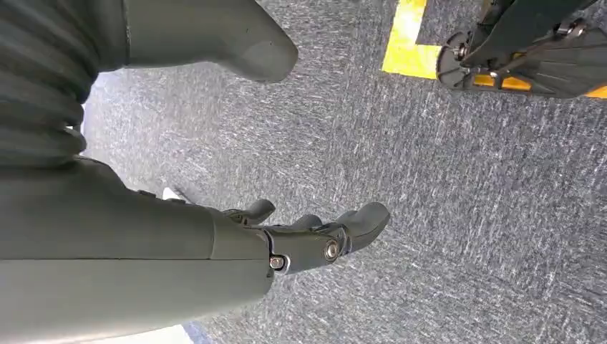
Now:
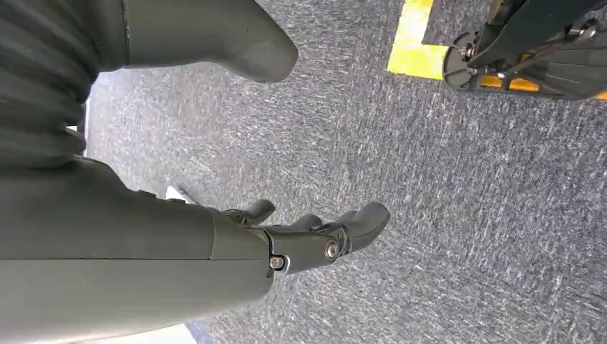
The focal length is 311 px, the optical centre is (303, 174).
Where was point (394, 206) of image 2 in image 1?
[390, 204]
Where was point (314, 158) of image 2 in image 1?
[310, 157]
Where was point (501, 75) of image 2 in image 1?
[493, 74]
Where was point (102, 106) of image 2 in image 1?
[97, 108]
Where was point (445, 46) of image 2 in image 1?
[439, 46]
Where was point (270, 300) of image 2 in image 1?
[267, 300]
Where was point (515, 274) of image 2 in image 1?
[509, 271]
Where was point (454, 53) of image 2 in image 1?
[448, 52]
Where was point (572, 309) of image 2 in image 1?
[565, 304]
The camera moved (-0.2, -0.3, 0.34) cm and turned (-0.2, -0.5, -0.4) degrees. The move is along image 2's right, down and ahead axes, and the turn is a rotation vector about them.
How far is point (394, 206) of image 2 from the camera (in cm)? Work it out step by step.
In image 1: (390, 204)
Lens distortion: small
With the camera's turn undone = (390, 204) rotated by (0.2, 0.5, 0.4) degrees = (393, 204)
Disparity in y = 204 − 206 = -2 px, too small to triangulate
Depth ≈ 66.4 cm
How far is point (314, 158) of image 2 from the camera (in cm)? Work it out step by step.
In image 1: (310, 157)
Lens distortion: small
With the camera's turn undone = (310, 157) rotated by (0.2, 0.5, 0.4) degrees = (313, 156)
Disparity in y = 156 − 158 = -2 px, too small to triangulate
Depth ≈ 82.3 cm
